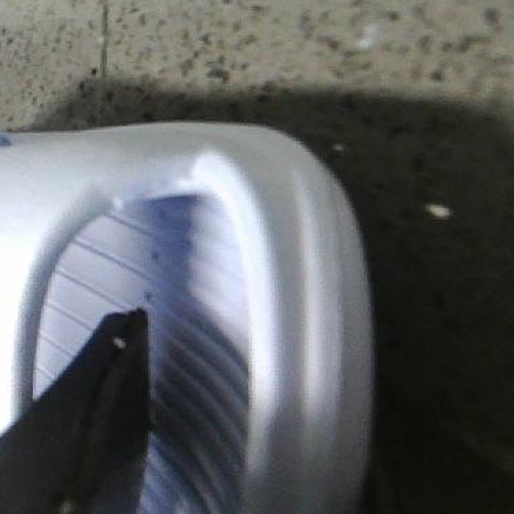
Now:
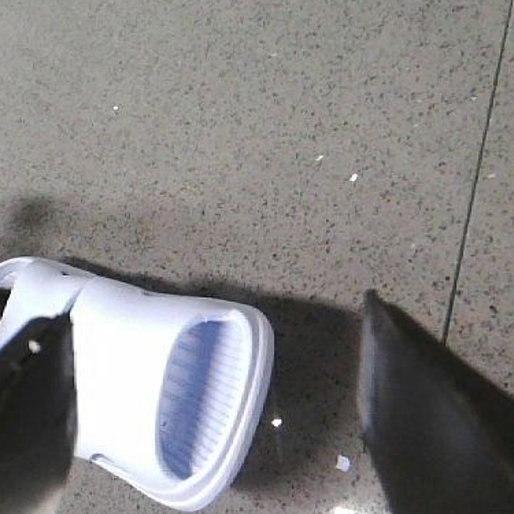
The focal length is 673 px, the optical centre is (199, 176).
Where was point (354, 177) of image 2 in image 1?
out of view
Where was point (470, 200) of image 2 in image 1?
out of view
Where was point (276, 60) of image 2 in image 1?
out of view
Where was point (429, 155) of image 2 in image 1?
out of view
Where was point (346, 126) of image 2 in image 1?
out of view
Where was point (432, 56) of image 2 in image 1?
out of view
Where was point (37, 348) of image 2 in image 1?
on the gripper
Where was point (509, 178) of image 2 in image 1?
out of view
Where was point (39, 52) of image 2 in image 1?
out of view
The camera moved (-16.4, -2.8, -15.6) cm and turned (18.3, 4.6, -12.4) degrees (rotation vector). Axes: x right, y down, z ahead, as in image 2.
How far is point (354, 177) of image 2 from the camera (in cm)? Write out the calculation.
In image 1: out of view, so can't triangulate
Depth ≈ 39.0 cm
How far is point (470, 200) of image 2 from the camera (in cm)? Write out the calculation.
In image 1: out of view, so can't triangulate
Depth ≈ 34.1 cm
